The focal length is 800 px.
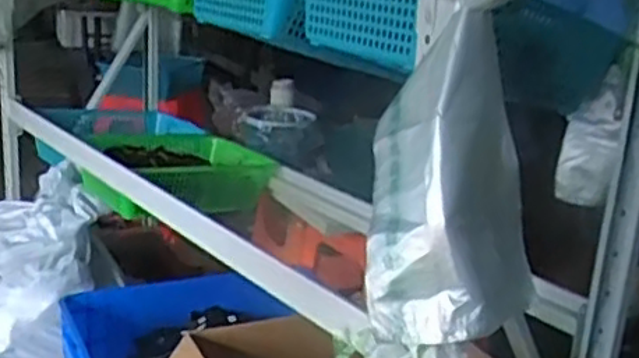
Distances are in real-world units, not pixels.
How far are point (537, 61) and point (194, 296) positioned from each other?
3.176ft

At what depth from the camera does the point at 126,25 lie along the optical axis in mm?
2267

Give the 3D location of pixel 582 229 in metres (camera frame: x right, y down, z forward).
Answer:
(0.382, 0.073, 1.159)

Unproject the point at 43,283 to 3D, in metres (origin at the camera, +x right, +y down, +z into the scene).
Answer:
(-0.583, 0.221, 1.702)

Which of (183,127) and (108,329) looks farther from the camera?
(183,127)

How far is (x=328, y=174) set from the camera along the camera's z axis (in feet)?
5.877

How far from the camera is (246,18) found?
112.0 cm

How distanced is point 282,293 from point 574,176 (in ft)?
1.509

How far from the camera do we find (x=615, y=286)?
3.748ft

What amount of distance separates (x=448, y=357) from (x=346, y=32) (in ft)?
1.349

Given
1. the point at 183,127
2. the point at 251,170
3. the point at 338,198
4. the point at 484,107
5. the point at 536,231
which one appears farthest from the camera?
the point at 183,127

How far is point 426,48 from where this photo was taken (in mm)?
803

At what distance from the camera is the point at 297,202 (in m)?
1.680

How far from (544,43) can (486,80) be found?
267 mm

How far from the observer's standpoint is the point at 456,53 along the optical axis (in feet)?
2.466

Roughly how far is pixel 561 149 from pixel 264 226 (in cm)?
140.4

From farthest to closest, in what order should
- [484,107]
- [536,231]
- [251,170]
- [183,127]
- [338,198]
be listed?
[183,127] > [251,170] > [338,198] > [536,231] > [484,107]

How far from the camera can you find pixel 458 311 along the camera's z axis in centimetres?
74.2

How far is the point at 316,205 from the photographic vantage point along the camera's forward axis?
164.2 centimetres

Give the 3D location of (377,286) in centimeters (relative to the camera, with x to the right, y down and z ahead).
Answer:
(5.6, 10.3, 76.8)

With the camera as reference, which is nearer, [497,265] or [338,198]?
[497,265]

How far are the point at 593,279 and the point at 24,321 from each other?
45.72 inches

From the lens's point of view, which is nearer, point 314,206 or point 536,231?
point 536,231
